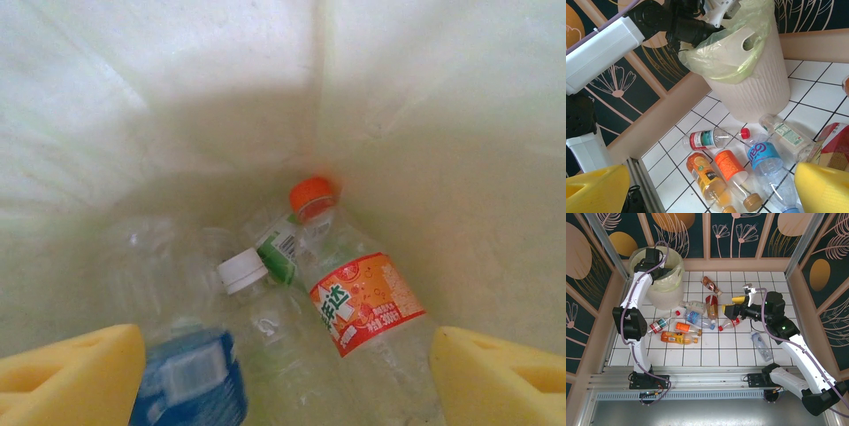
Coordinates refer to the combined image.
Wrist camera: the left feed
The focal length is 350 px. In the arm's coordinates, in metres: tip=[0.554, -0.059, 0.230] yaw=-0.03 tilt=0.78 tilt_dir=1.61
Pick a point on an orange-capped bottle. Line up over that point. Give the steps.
Orange-capped bottle: pixel (358, 297)
Where the gripper would land: (300, 334)
Gap right in the image ≈ 0.033 m
Gap up in the image ≈ 0.020 m
Image right, in the arm's axes = (cos(yaw), sin(yaw)) = (cos(-0.03), sin(-0.03)) = (1.000, -0.030)
Image up, in the arm's axes = (-sin(yaw), cos(yaw)) = (0.030, 1.000)
Move = gap right × image right + gap up × image up = 0.033 × (1.000, -0.030) + 0.020 × (0.030, 1.000) = (0.034, 0.019) m
Goal = tip + move = (0.554, -0.059) + (0.034, 0.019) = (0.588, -0.040) m
Length of the move = √(0.034² + 0.019²) = 0.039 m
Lined up to begin with (within 0.02 m)? 0.039 ≥ 0.02, so no
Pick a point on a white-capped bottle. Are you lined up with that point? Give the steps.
White-capped bottle: pixel (261, 279)
Where the gripper would land: (300, 334)
Gap right in the image ≈ -0.026 m
Gap up in the image ≈ 0.036 m
Image right, in the arm's axes = (cos(yaw), sin(yaw)) = (cos(-0.03), sin(-0.03)) = (1.000, -0.030)
Image up, in the arm's axes = (-sin(yaw), cos(yaw)) = (0.030, 1.000)
Move = gap right × image right + gap up × image up = -0.026 × (1.000, -0.030) + 0.036 × (0.030, 1.000) = (-0.025, 0.037) m
Goal = tip + move = (0.554, -0.059) + (-0.025, 0.037) = (0.529, -0.022) m
Length of the move = √((-0.025)² + 0.037²) = 0.045 m
Lined up (within 0.02 m)? 0.045 ≥ 0.02, so no
